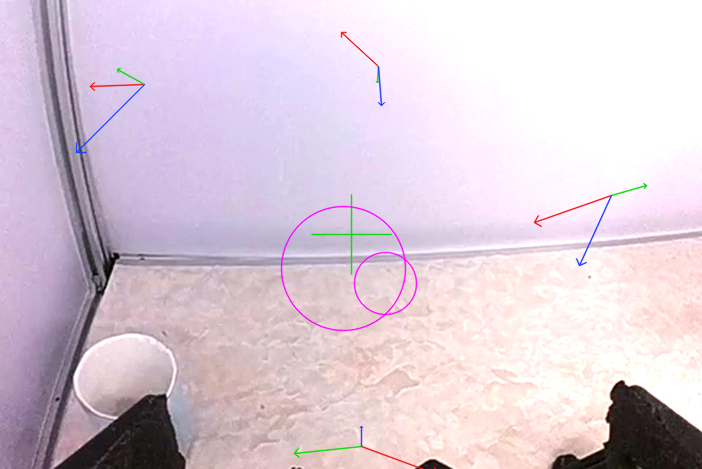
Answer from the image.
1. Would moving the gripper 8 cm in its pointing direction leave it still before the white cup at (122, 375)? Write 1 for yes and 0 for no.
1
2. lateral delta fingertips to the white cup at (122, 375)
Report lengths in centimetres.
left: 21.5
